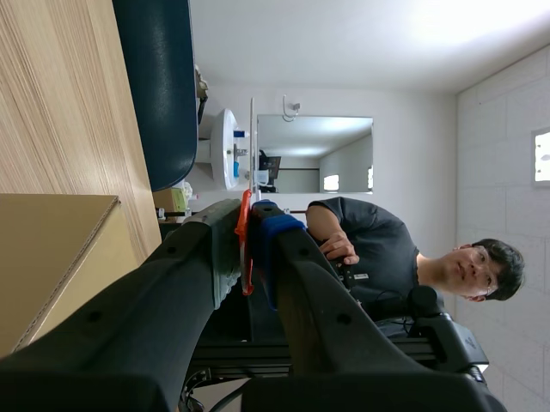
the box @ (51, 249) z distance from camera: 14.9 cm.
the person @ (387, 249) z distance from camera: 112.9 cm.
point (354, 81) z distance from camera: 255.1 cm.
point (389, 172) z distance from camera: 272.9 cm.
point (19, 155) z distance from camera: 25.1 cm.
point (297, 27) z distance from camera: 181.7 cm.
